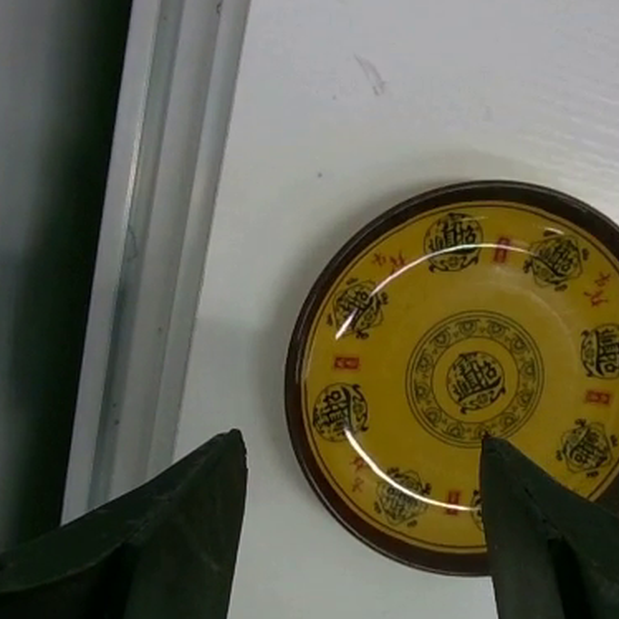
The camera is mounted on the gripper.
the yellow plate at pixel x=490, y=308 sideways distance from gripper - Right by 0.044 metres.
forward reach from fingertips to the yellow plate at pixel x=490, y=308 - 0.095 metres.
